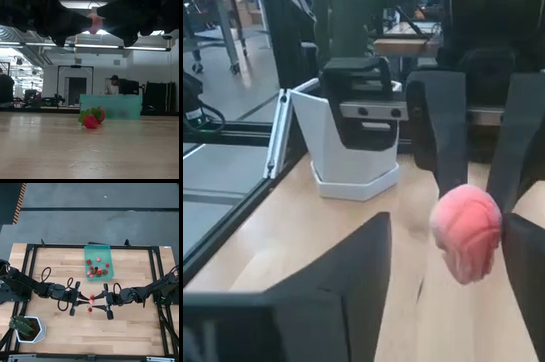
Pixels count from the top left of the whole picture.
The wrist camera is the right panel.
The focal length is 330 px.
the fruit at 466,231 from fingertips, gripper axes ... right by 0.3 inches, up by 0.1 inches and back by 0.1 inches
